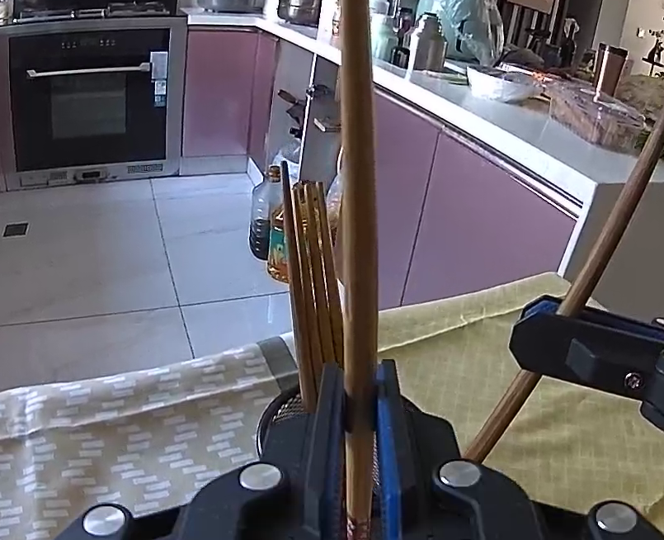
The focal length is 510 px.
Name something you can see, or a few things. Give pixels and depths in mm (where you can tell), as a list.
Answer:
- holder [280,428]
- pale wooden chopstick [355,209]: 98 mm

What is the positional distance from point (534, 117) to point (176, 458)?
968 millimetres

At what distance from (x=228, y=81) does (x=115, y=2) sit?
0.731 metres

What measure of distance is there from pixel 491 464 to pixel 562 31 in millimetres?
2749

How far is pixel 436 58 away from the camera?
4.256ft

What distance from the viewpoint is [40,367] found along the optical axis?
1249 mm

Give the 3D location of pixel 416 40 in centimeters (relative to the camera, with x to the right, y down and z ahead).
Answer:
(23.0, -62.7, 128.2)

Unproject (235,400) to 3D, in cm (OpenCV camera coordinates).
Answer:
(-7.0, 9.5, 35.7)

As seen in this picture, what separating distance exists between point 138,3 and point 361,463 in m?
2.542

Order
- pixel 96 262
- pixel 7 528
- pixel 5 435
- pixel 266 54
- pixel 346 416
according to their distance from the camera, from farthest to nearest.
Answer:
pixel 266 54
pixel 96 262
pixel 5 435
pixel 7 528
pixel 346 416

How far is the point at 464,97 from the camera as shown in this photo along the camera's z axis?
1.027m

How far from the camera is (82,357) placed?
131.7 cm

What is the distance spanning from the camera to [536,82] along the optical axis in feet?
3.373

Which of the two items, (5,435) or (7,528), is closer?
(7,528)

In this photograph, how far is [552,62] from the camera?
7.863 feet

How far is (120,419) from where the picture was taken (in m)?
0.320

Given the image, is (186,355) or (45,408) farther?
(186,355)

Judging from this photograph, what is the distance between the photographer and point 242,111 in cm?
233.4
